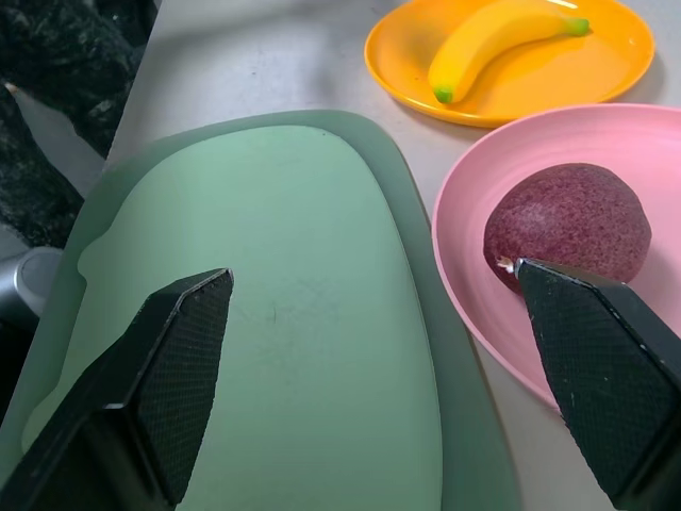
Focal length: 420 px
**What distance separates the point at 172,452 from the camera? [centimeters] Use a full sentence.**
The point at 172,452 is at a depth of 6.8 centimeters.

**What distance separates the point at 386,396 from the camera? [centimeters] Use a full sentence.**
The point at 386,396 is at a depth of 18.7 centimeters.

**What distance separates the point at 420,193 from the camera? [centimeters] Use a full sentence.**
The point at 420,193 is at a depth of 26.6 centimeters.

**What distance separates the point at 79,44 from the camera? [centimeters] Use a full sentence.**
The point at 79,44 is at a depth of 66.6 centimeters.

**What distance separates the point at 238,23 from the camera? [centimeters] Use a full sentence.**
The point at 238,23 is at a depth of 46.0 centimeters.

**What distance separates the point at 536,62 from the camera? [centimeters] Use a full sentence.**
The point at 536,62 is at a depth of 32.4 centimeters.

